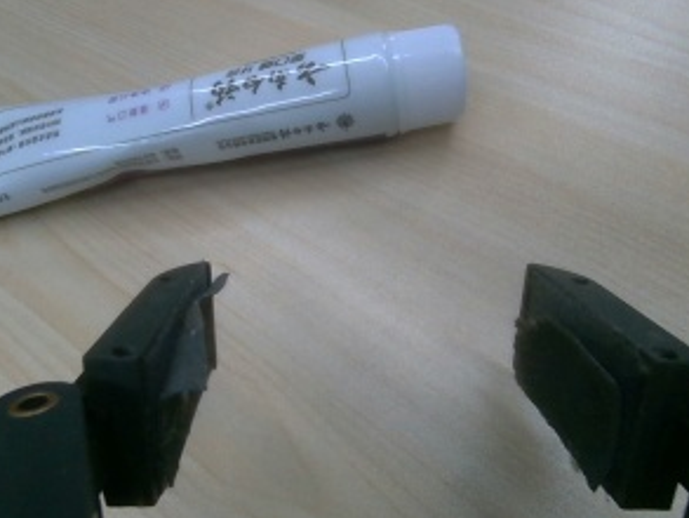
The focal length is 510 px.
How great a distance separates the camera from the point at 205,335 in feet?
0.297

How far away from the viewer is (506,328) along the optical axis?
13.2 cm

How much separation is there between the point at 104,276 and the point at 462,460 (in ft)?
0.373

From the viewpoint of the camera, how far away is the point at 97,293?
15.0 centimetres

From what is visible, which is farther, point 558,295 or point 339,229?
point 339,229

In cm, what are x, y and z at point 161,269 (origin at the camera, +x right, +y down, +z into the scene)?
(-5.5, 0.3, 15.2)

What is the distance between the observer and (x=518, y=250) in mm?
142

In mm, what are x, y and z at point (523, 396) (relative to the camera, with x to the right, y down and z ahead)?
(43, 33, 124)

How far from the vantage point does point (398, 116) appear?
0.145m

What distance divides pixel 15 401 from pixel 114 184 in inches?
4.80

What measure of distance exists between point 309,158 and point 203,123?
37mm

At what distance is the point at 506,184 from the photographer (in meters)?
0.152

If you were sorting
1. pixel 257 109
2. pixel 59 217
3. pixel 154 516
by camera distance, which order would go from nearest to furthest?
pixel 154 516
pixel 257 109
pixel 59 217

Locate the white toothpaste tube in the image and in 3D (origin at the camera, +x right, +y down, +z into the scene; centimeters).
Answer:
[139, 125], at (-5.9, -3.8, 14.4)

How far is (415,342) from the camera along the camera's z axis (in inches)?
5.23

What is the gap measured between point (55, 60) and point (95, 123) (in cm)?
8.7

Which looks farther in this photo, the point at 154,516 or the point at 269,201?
the point at 269,201

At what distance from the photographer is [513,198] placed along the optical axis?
0.150 m
